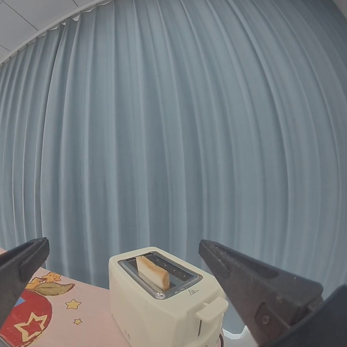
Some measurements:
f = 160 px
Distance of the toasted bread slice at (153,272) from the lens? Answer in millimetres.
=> 230 millimetres
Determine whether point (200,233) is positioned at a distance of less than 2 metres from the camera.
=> yes
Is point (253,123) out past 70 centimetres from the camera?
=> yes
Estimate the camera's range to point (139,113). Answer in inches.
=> 35.9 inches
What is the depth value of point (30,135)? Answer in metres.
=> 0.959 metres
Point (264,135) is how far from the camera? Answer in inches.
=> 33.7 inches
